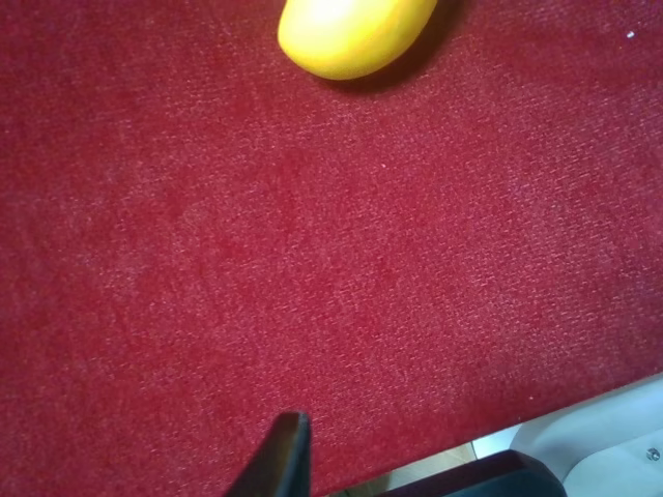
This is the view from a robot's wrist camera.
- the mango near 352,33 camera range: 0.245 m
- estimated depth of the point at 160,155: 0.286 m
- the point at 602,383 depth estimate: 0.288 m
- lens-to-point at 510,45 distance: 0.288 m
